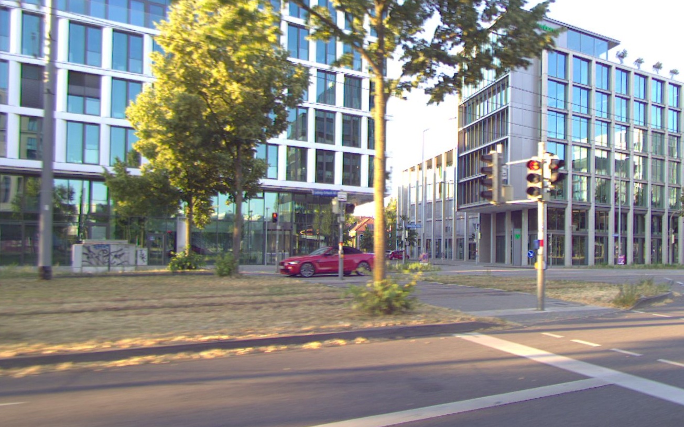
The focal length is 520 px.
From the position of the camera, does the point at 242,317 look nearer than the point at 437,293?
Yes

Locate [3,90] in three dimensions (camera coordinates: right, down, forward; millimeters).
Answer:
(-22241, -7749, 36483)

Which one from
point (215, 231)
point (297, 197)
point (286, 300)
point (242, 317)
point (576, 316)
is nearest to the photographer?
point (242, 317)

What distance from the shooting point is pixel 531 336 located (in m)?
7.50

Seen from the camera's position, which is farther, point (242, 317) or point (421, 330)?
point (242, 317)

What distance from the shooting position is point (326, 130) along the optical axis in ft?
153

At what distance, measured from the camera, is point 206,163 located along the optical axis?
30389 millimetres

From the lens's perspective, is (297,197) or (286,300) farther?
(297,197)

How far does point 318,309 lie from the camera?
9194 millimetres

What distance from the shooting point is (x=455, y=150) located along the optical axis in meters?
70.8

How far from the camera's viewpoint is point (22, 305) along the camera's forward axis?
1021cm

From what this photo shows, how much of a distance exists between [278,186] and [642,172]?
50.1 metres

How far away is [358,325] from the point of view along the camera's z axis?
7531 mm

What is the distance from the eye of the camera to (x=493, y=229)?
6920 cm

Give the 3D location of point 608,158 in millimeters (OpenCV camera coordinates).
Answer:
(33647, -6714, 62973)

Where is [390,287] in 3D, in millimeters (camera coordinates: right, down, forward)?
(853, 1234, 8835)

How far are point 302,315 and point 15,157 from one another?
117 ft

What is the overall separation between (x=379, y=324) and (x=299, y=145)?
1535 inches

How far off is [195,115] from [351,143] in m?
31.2

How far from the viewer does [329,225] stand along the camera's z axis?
160ft

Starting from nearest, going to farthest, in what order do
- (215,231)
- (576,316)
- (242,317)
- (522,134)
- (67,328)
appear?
1. (67,328)
2. (242,317)
3. (576,316)
4. (215,231)
5. (522,134)

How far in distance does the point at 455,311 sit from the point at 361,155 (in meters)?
39.6

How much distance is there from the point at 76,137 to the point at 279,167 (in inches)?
583
